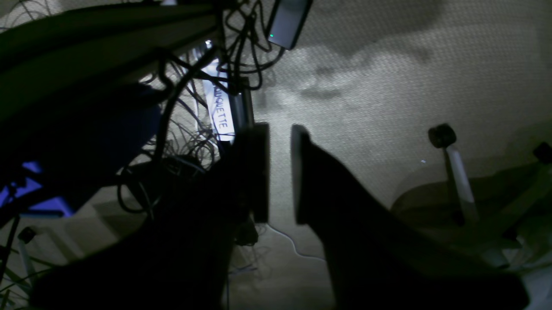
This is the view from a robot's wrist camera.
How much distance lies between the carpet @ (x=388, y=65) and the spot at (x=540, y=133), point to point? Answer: 0.522 m
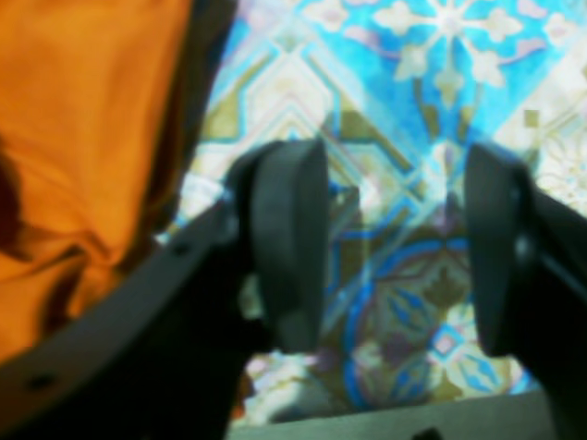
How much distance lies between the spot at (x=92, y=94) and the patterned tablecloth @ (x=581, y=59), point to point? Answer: 0.185 m
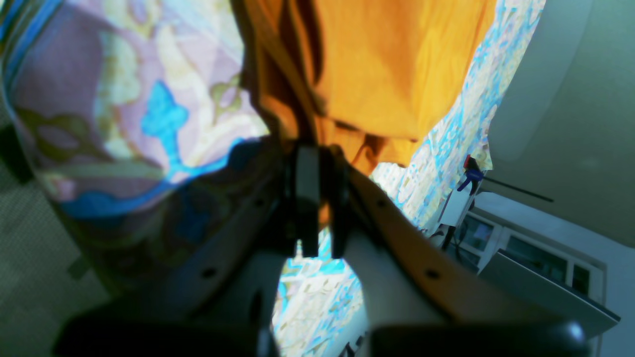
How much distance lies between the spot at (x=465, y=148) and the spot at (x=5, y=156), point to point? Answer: 0.998 m
